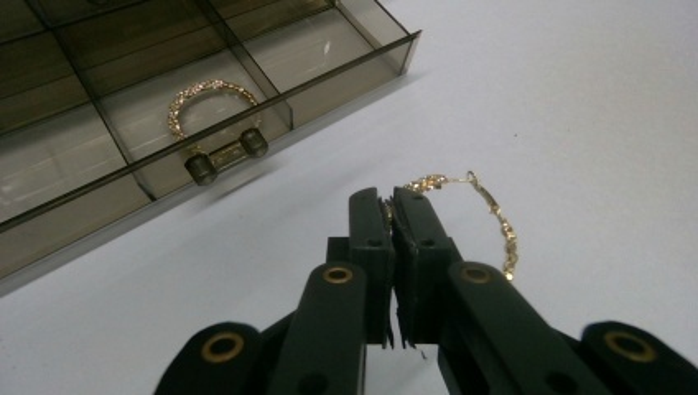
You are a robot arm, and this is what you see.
> Taking 0.3 m as the threshold, is point [68, 46] beyond it from the camera?
No.
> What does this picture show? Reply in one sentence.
It shows a dark gripper at a gold-coloured chain on a white surface, beside a translucent compartmented drawer with another gold-coloured loop in it.
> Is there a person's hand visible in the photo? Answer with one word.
No
> If you measured from the camera, would point [400, 241] or point [549, 171] be closer?
Point [400, 241].
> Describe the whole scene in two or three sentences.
A black two-fingered gripper reaches over a white surface toward a gold-coloured chain. At the upper left is a see-through, smoky-brown drawer divided into compartments, with a small handle on its front. Another gold-coloured chain-like loop lies in one of the compartments.
> Depth to the small bar handle seen at [226, 155], please.
0.156 m.
